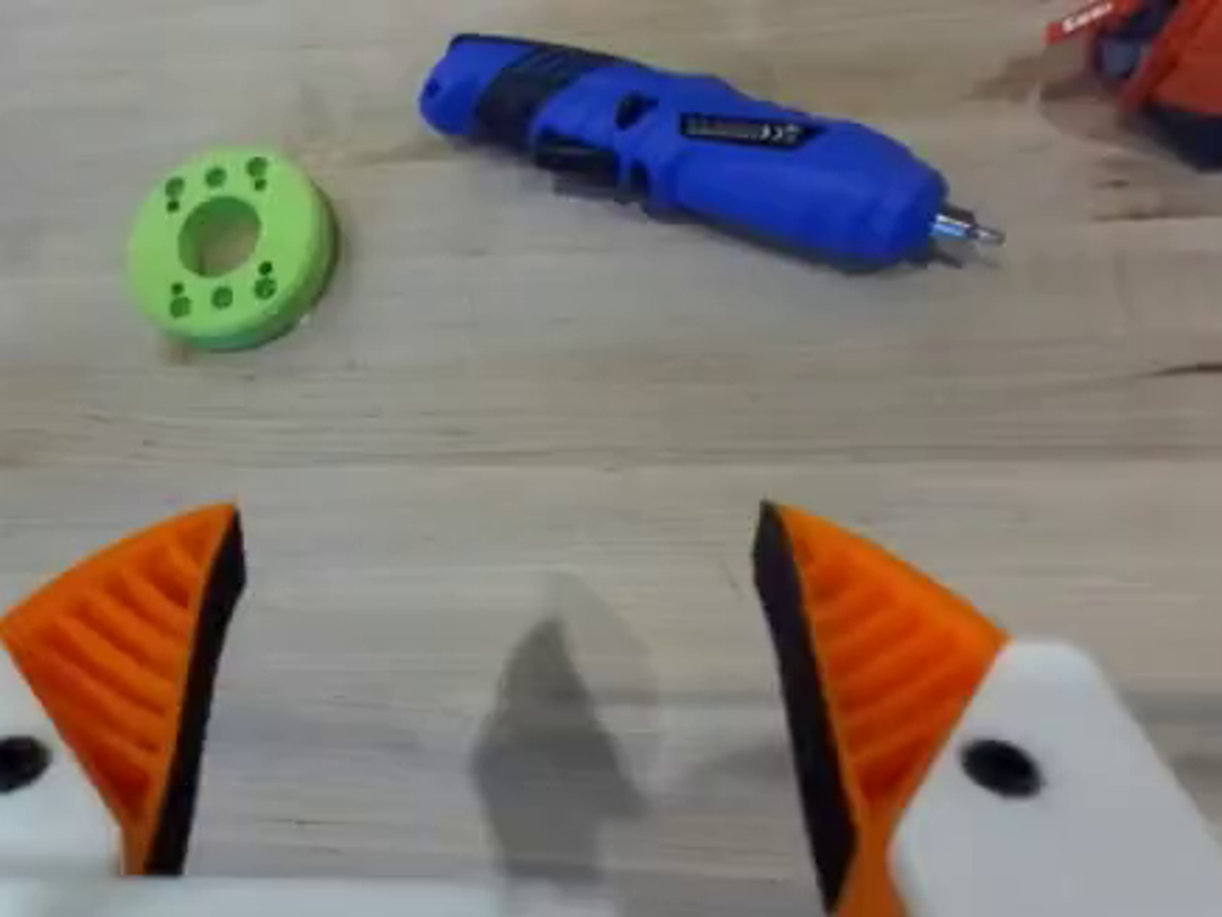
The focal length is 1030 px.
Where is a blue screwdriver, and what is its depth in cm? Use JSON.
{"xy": [800, 180], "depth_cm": 36.3}
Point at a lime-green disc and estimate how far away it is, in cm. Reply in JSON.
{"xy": [234, 228], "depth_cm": 45.0}
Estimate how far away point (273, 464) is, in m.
0.422
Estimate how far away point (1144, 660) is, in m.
0.340
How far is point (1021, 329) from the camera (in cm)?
37.5
